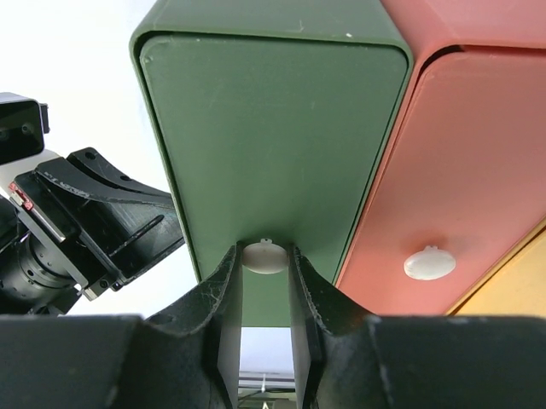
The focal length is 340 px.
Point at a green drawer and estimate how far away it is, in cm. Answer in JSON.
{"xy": [273, 128], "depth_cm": 9.8}
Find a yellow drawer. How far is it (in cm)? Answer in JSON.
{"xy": [516, 293], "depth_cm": 16.6}
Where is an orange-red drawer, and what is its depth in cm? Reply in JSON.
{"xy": [464, 163], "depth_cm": 10.7}
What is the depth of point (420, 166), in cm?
10.8
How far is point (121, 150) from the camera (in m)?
0.545
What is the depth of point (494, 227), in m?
0.133
